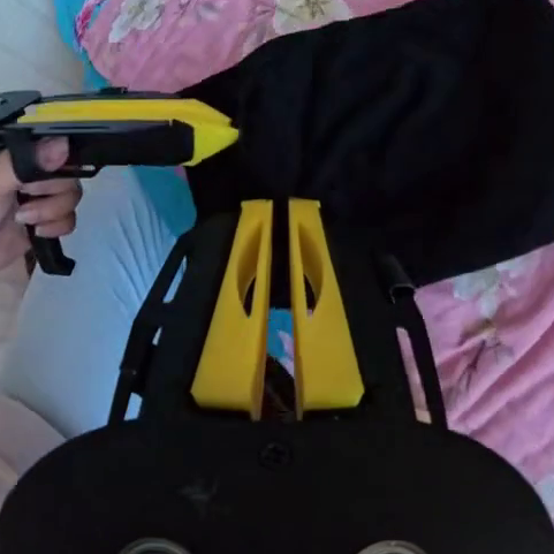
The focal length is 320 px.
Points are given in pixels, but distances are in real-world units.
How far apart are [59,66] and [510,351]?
4.665 ft

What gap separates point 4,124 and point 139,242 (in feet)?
0.739

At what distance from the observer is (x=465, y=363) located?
0.192m

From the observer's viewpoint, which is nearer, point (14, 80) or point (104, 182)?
point (104, 182)

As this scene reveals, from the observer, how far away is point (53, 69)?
2.810 feet

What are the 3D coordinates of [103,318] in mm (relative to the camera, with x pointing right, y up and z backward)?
(-176, -48, -307)

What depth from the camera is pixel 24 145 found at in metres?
0.121

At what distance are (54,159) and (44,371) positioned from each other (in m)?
0.249

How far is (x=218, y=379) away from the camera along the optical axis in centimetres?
6.8

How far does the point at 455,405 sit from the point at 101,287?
32.7 cm

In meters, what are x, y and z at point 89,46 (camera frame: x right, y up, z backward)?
(-0.320, 0.362, -0.390)

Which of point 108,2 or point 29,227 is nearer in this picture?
point 29,227

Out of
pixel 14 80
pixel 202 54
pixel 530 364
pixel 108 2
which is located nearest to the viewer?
pixel 530 364

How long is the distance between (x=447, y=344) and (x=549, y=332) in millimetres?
73

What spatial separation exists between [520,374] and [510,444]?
5.0 centimetres

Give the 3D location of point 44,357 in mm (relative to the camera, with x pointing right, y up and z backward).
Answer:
(-234, -94, -283)

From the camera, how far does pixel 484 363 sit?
186 mm

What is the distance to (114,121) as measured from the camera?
0.424 ft

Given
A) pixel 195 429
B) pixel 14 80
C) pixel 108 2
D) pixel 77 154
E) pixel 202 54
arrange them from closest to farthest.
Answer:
pixel 195 429
pixel 77 154
pixel 202 54
pixel 108 2
pixel 14 80

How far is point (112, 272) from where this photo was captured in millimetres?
318

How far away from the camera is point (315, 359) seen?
0.072 m

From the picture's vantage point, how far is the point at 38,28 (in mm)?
676

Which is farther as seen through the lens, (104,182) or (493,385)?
(104,182)
